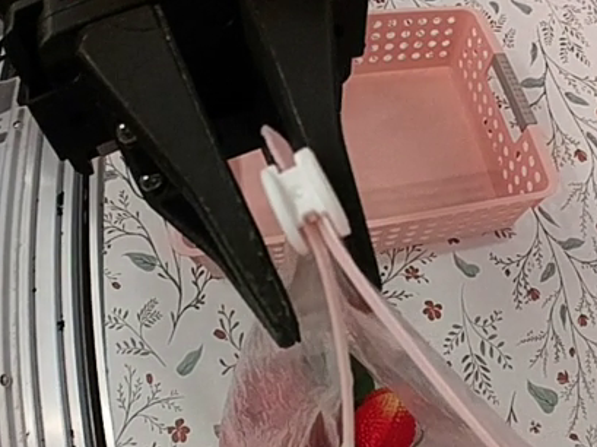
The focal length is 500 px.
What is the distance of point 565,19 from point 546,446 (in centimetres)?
49.9

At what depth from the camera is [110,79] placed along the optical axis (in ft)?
0.32

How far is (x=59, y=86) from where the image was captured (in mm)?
112

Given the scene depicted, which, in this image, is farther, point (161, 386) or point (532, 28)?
point (532, 28)

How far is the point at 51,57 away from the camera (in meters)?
0.10

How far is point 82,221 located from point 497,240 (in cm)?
38.1

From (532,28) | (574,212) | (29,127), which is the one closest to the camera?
(574,212)

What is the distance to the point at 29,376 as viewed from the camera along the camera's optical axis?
1.255 ft

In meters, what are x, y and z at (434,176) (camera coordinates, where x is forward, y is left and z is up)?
(0.440, -0.123, 0.043)

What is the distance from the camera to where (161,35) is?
100 millimetres

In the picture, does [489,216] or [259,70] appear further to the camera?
[489,216]

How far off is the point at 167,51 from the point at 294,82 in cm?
2.8

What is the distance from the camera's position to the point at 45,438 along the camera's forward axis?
14.20 inches

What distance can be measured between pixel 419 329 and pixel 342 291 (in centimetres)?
31.3

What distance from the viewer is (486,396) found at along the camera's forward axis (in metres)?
0.36

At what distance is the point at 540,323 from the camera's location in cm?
38.3

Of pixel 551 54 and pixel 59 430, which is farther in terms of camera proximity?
pixel 551 54

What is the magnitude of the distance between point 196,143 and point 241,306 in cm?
31.8

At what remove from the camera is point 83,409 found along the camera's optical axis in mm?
371

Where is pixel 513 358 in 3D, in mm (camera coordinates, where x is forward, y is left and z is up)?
(373, -176, -112)

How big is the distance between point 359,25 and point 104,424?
36.5cm

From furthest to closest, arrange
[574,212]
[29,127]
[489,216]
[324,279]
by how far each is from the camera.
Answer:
[29,127]
[574,212]
[489,216]
[324,279]

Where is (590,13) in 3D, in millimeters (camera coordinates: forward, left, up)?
(535, -379, 279)
